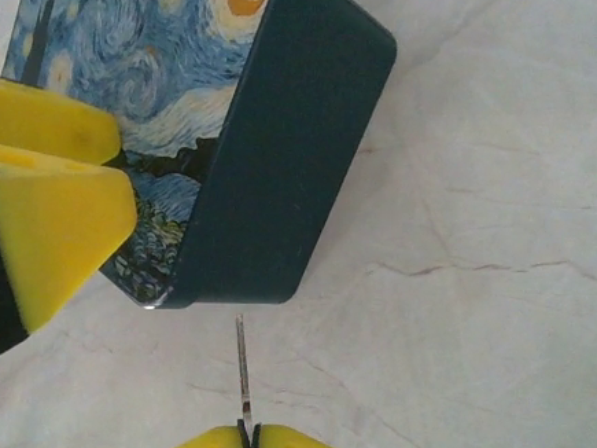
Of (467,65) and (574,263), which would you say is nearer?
(574,263)

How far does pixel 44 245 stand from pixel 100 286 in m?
0.230

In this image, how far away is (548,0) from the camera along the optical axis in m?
0.191

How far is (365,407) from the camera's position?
0.687 feet

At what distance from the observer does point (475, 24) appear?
20.4 centimetres

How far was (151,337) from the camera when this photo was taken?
0.947 ft

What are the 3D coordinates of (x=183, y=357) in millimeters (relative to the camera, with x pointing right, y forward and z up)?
(-60, 272, -69)

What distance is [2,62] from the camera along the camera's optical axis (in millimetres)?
442

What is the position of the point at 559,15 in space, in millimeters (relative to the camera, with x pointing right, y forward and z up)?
(84, 188, 67)

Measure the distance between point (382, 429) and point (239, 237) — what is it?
91 mm

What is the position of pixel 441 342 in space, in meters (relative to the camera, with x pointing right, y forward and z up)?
(0.051, 0.196, -0.043)

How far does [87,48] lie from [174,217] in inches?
3.78

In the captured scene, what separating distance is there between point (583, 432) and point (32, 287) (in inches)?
6.37

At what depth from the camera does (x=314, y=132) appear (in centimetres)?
19.9

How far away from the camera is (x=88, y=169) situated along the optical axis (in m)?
0.118

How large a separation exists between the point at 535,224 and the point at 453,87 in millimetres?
59

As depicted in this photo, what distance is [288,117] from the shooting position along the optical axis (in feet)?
0.608

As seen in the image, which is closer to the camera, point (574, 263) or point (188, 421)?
point (574, 263)

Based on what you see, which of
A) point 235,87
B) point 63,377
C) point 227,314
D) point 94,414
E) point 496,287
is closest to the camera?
point 235,87

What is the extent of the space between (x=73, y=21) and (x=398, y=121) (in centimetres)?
14.5

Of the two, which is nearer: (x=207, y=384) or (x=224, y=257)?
(x=224, y=257)

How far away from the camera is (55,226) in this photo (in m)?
0.107

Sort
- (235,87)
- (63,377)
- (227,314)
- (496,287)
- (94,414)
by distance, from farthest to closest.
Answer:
(63,377) → (94,414) → (227,314) → (496,287) → (235,87)
